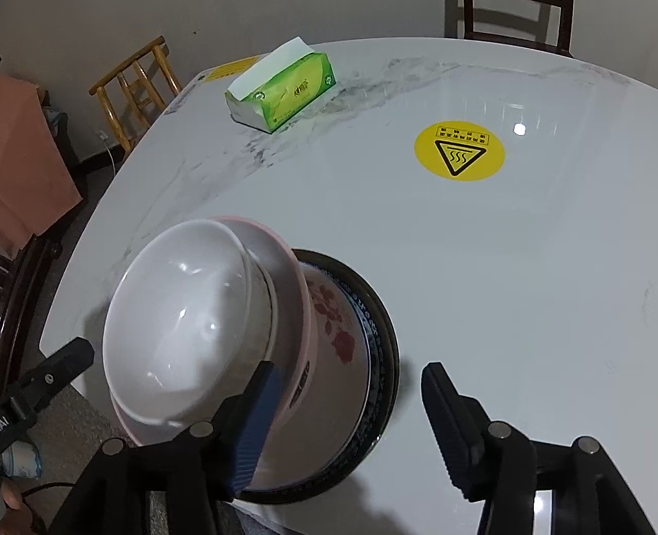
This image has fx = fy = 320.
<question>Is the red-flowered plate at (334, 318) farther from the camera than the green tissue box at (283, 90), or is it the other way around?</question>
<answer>The green tissue box is the farther one.</answer>
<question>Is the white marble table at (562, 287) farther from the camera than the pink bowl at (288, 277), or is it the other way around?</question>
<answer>The white marble table is the farther one.</answer>
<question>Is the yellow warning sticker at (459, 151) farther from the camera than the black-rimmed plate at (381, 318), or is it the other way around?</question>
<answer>The yellow warning sticker is the farther one.</answer>
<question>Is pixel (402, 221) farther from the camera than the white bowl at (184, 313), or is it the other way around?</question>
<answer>Pixel (402, 221) is the farther one.</answer>
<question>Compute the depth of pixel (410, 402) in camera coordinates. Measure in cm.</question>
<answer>Its depth is about 20.7 centimetres.</answer>
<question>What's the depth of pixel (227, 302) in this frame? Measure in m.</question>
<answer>Estimated at 0.196 metres.</answer>
